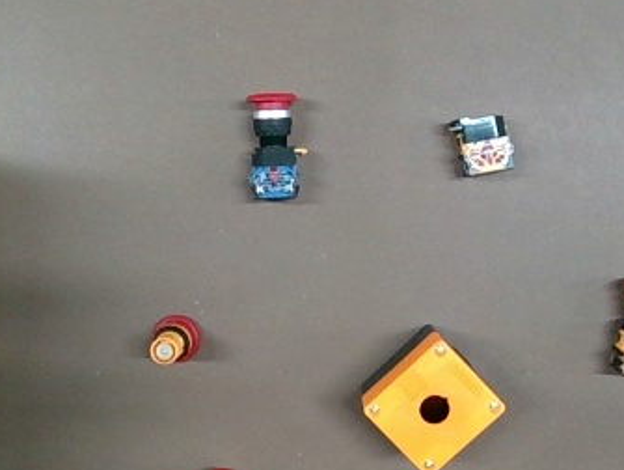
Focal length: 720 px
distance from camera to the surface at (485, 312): 56.9 centimeters.
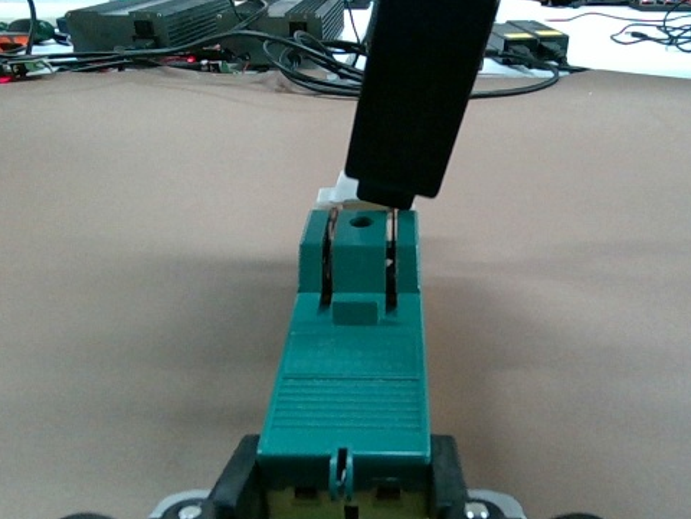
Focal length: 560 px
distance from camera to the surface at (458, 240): 28.3 centimeters.
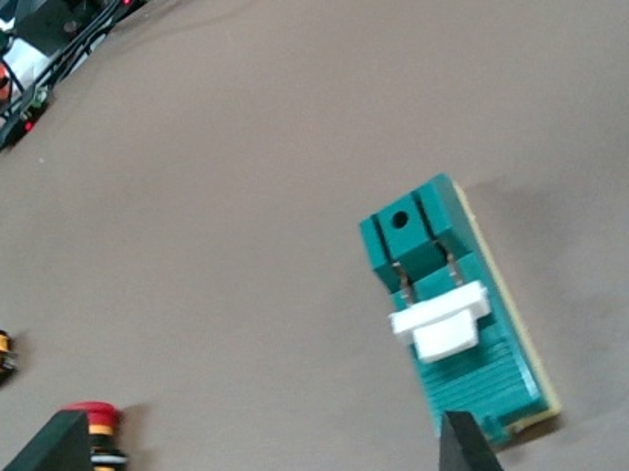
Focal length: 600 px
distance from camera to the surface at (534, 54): 30.9 centimeters.
